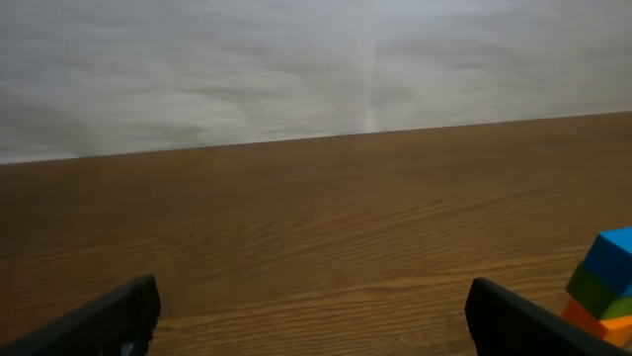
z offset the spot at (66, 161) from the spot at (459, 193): 9.5 centimetres
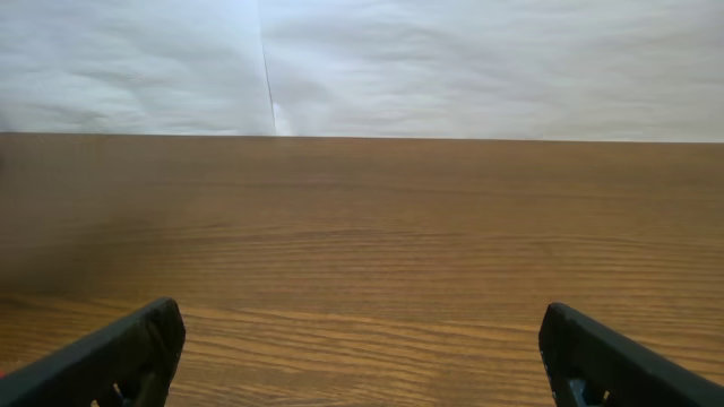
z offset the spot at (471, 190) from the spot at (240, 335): 17.9 centimetres
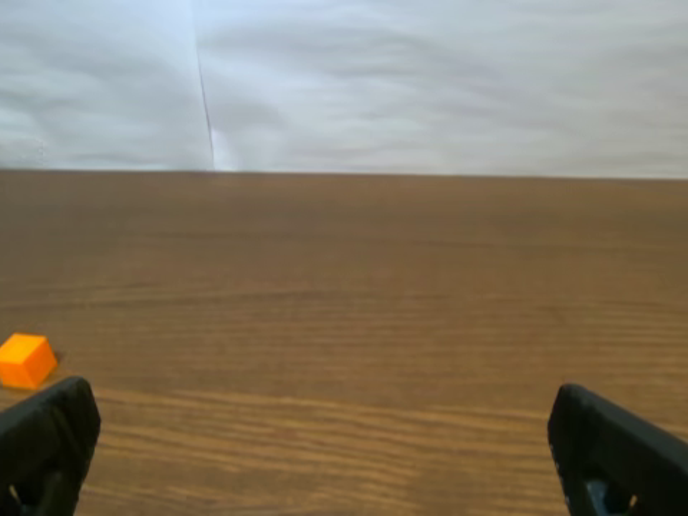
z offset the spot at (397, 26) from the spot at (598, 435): 44.3 centimetres
